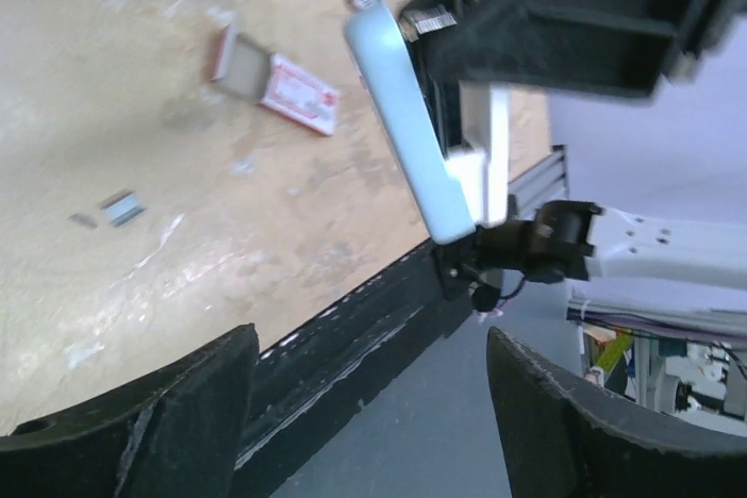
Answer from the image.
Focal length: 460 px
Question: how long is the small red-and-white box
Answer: Around 11 centimeters long.

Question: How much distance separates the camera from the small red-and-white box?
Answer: Depth: 33 centimeters.

